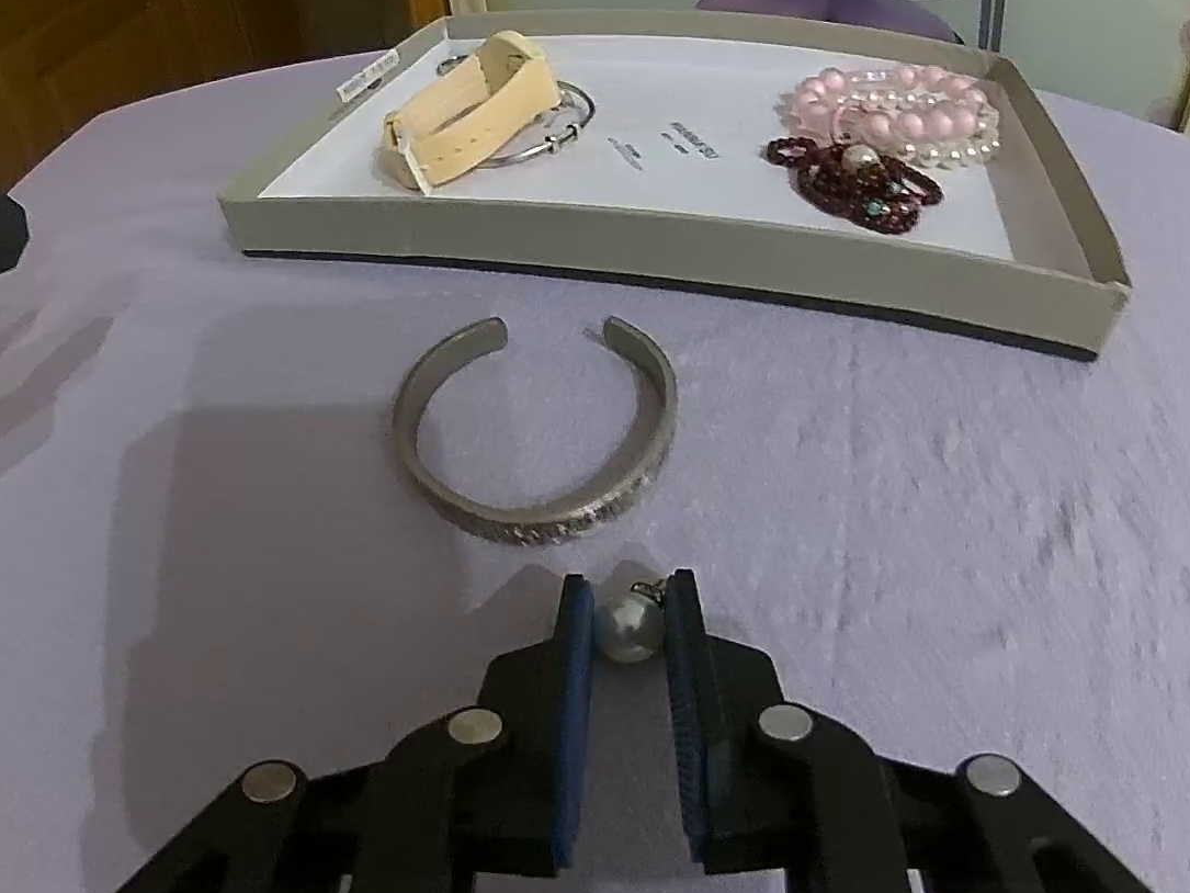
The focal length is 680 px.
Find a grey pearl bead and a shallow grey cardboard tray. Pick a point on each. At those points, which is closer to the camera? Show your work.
Grey pearl bead: at (627, 625), depth: about 11.9 cm
Shallow grey cardboard tray: at (1060, 294), depth: about 14.7 cm
Compare the depths: 11.9 < 14.7
Closer: grey pearl bead
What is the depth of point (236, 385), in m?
0.176
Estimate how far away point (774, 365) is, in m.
0.167
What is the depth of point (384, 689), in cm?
11.9
